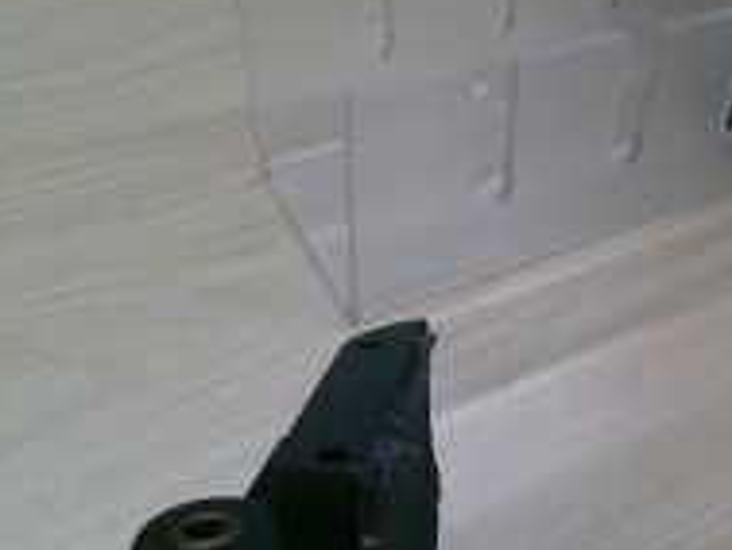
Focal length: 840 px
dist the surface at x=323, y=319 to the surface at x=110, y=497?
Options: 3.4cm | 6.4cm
6.4cm

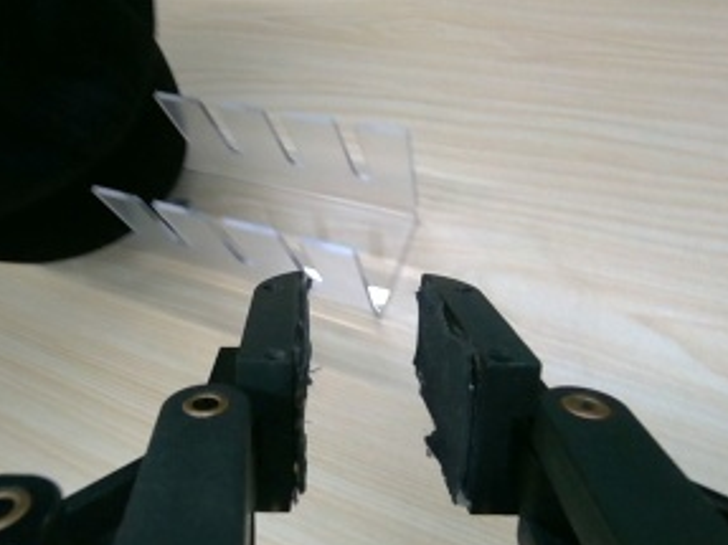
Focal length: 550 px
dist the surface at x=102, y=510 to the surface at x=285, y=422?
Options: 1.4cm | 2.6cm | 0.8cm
2.6cm

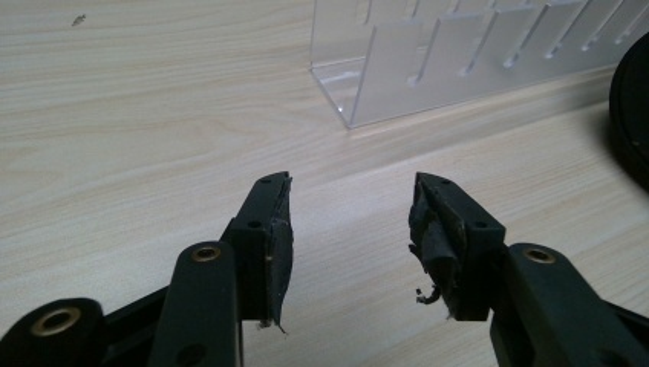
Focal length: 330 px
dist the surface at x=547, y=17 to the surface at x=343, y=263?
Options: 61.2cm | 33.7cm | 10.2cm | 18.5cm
18.5cm

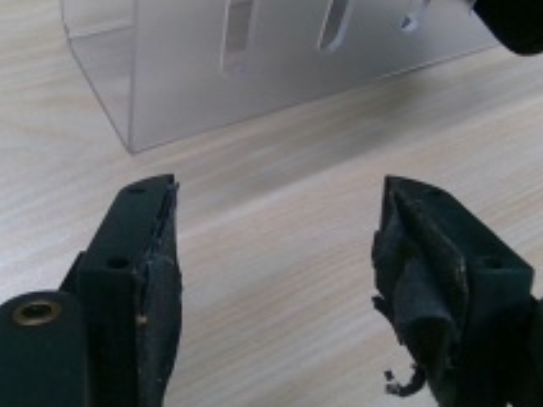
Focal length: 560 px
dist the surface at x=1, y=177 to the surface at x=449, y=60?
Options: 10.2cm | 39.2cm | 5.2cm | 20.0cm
20.0cm

